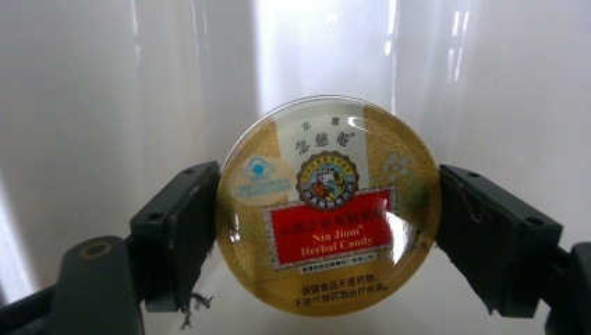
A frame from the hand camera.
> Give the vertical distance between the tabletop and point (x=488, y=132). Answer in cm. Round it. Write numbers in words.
zero centimetres
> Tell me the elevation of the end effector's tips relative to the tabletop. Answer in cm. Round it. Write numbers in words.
eight centimetres
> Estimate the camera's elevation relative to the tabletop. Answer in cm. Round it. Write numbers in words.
eighteen centimetres
